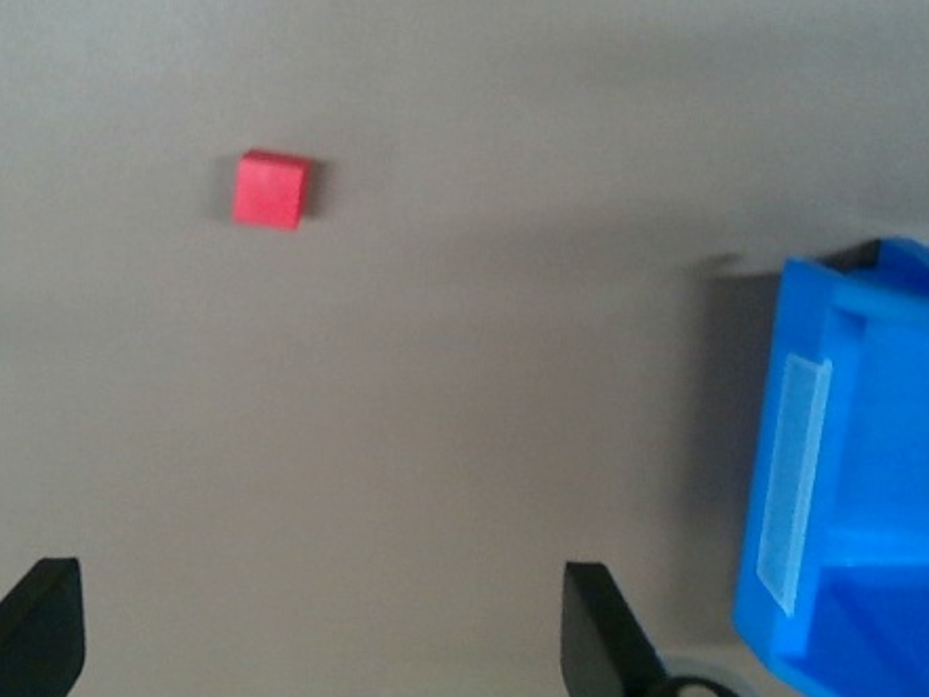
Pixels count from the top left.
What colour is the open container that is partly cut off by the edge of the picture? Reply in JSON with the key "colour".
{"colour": "blue"}
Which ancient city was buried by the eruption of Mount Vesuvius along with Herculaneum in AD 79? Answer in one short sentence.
The city of Pompeii was buried by the eruption.
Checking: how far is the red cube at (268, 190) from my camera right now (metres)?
Approximately 0.420m
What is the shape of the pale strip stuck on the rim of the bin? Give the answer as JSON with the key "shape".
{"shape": "rectangle"}
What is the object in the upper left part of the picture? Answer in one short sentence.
It is a small red block.
